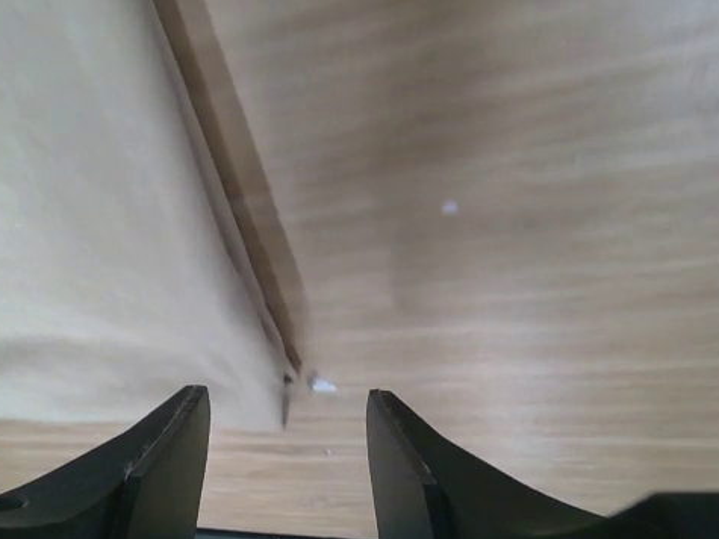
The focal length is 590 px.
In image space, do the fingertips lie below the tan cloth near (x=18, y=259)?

yes

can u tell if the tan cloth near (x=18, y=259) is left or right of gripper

left

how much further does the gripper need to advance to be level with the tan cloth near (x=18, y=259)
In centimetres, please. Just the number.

6.6

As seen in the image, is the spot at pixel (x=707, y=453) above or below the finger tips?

below

